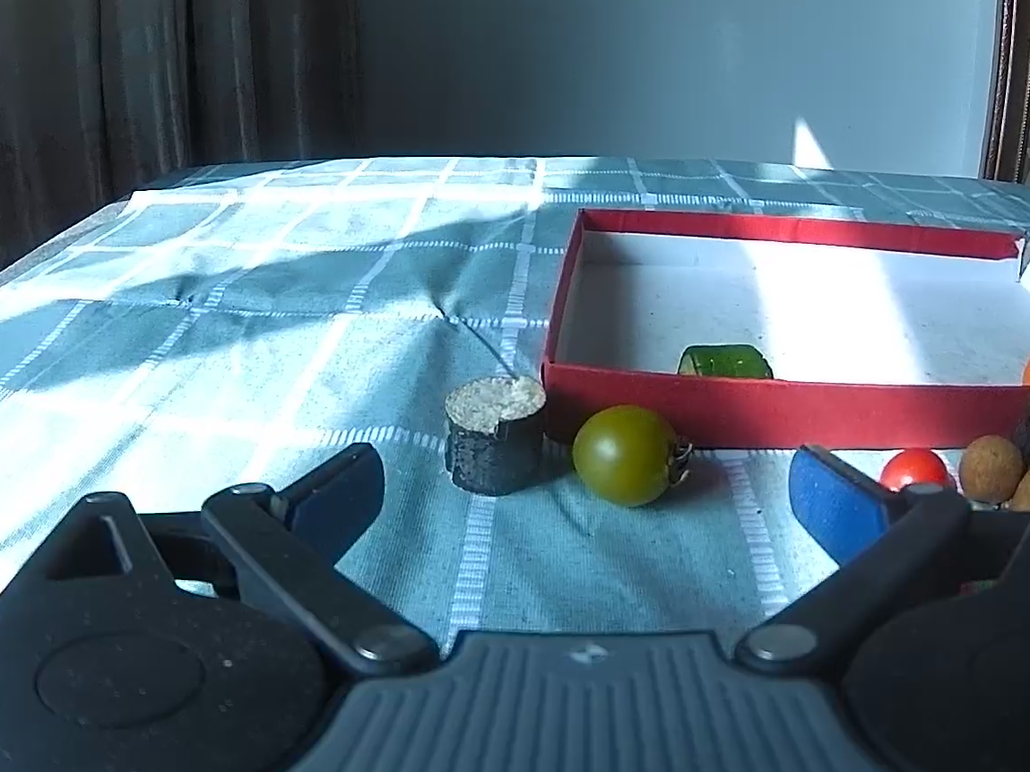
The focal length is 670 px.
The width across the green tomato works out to 3 cm.
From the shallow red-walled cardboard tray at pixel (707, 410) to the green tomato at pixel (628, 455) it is 4 cm.
